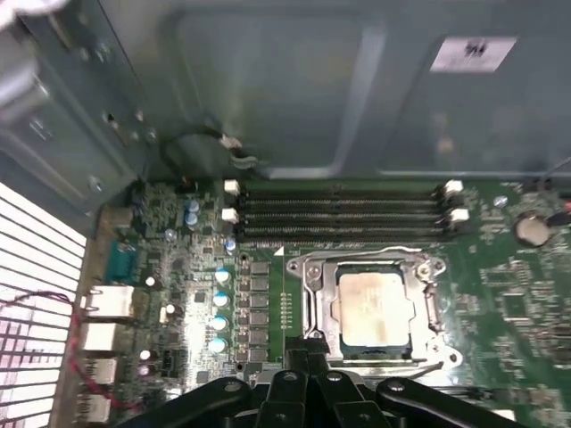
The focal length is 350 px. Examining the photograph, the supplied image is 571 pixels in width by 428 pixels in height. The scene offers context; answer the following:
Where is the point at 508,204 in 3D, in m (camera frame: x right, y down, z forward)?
(0.159, -0.010, 0.249)

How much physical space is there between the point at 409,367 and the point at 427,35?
0.175 meters

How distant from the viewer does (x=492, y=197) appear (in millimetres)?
251

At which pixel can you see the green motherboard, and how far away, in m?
[508,303], 0.223 m

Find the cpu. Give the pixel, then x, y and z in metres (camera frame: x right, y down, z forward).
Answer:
(374, 307), at (0.054, 0.054, 0.214)

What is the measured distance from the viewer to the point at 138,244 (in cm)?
23.7

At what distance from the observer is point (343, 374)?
0.391ft

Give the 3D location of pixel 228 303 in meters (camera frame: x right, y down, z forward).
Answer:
(-0.035, 0.054, 0.221)

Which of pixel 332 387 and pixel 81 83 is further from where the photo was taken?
pixel 81 83

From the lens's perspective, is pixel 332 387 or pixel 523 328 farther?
pixel 523 328

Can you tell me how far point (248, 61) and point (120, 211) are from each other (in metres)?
0.123

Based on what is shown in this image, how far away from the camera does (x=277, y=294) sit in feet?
0.737

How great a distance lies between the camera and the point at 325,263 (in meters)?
0.229

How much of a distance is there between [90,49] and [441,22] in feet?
0.470

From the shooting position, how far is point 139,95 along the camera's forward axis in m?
0.178

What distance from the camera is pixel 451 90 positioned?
0.571ft

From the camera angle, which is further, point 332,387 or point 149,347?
point 149,347

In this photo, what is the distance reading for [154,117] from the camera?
0.634 feet

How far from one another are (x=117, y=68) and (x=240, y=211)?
108mm
